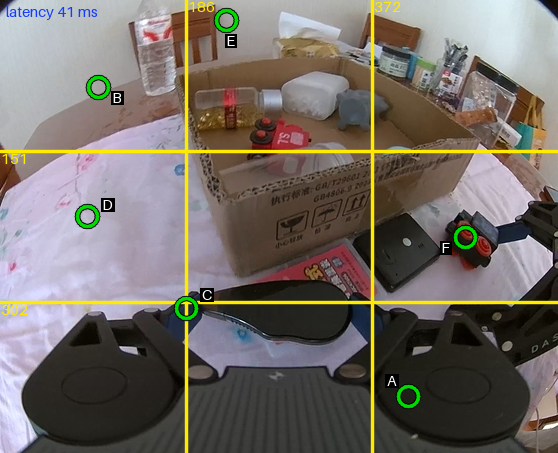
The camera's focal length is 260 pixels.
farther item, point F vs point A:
point F
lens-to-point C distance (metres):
0.120
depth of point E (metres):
0.899
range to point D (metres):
0.203
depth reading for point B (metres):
0.835
